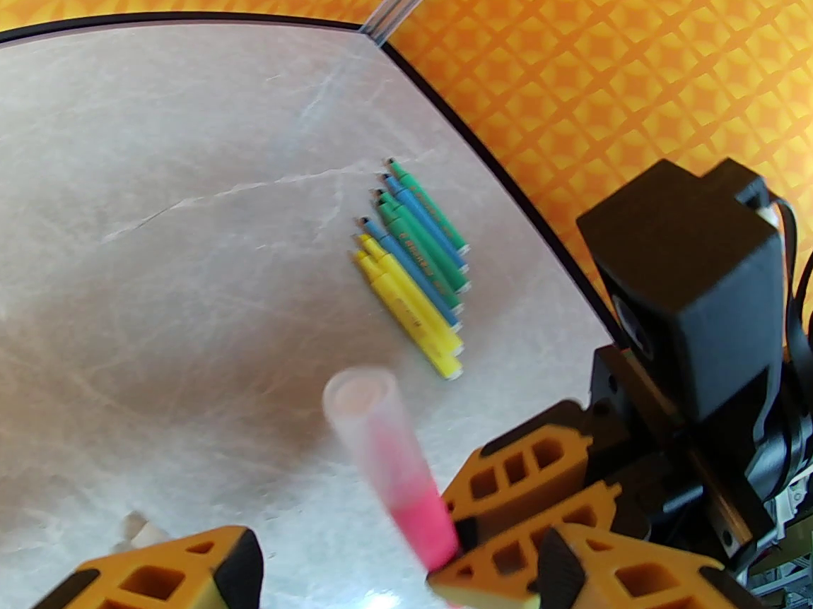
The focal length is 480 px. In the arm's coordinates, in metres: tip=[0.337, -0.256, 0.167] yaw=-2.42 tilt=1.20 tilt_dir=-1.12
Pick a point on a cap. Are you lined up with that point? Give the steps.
Cap: pixel (365, 416)
Spot straight below the gripper: (188, 562)
Offset right in the image ≈ -0.007 m (measured parallel to the ground, though from here the point appears right of the landing spot)
Offset up in the image ≈ 0.021 m
Image right, in the arm's axes = (cos(yaw), sin(yaw)) = (cos(-2.42), sin(-2.42)) = (-0.751, -0.661)
Image up, in the arm's axes = (-sin(yaw), cos(yaw)) = (0.661, -0.751)
Move = offset right × image right + offset up × image up = -0.007 × (-0.751, -0.661) + 0.021 × (0.661, -0.751) = (0.019, -0.011) m
New position = tip + move = (0.337, -0.256) + (0.019, -0.011) = (0.356, -0.267) m
Distance to move = √(0.019² + (-0.011)²) = 0.022 m
Lined up (within 0.02 m)? 0.022 ≥ 0.02, so no
